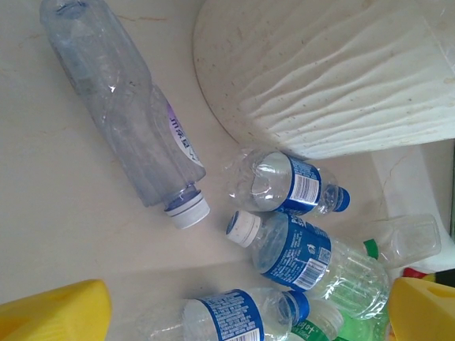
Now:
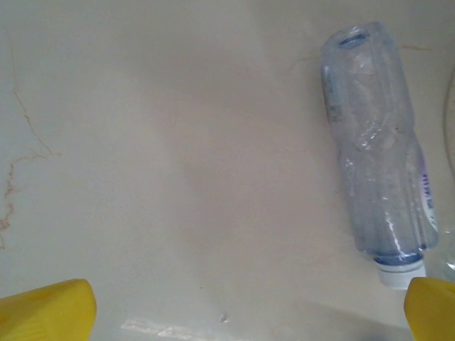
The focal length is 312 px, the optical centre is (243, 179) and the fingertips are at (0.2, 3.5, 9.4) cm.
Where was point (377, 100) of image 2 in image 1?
[104, 60]
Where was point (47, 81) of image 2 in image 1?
out of view
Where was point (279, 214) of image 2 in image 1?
[53, 198]
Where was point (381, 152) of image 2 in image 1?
[124, 106]
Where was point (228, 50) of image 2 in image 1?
out of view
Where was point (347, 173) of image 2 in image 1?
[106, 135]
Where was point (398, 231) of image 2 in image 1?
[166, 174]
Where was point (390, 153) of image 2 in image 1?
[132, 105]
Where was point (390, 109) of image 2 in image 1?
[119, 66]
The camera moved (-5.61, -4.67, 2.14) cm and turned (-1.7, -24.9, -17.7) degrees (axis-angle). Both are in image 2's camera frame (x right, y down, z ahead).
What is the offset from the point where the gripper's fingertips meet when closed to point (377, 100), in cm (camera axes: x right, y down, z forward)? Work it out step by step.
Match in image 1: (104, 60)
Lens distortion: small
Corrected for the turn = (104, 60) rotated by (1.7, 24.9, 17.7) degrees = (286, 43)
Shift in x = 286 − 377 = -91 px
Pixels from centre = 286 − 243 = 43 px
Depth = (focal length × move right − pixels from centre × move ahead) ÷ shift = (312 × (-5.61) − 43 × 2.14) ÷ (-91) = (-1750.32 − 92.02) ÷ (-91) = -1842.34 ÷ (-91) = 20.2 cm
Right of the camera = (x − centre x) × depth ÷ focal length = (377 − 243) × 20.2 ÷ 312 = 8.7 cm
Down from the camera = (y − centre y) × depth ÷ focal length = (100 − 179) × 20.2 ÷ 312 = -5.1 cm
Offset = (right, down, depth) − fingertips = (8.7, -5.1, 20.2) − (0.2, 3.5, 9.4) = (8.5, -8.6, 10.8) cm
Would the fingertips close on that exact spot? no
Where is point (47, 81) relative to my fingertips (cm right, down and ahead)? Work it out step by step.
Match in image 1: out of view, so can't triangulate
Depth by eye ≈ 21.0 cm
Right of the camera ≈ -13.4 cm
Down from the camera ≈ -6.7 cm
Offset = (right, down, depth) − fingertips = (-13.4, -6.7, 21.0) − (0.2, 3.5, 9.4) = (-13.6, -10.2, 11.6) cm
Would the fingertips close on that exact spot? no
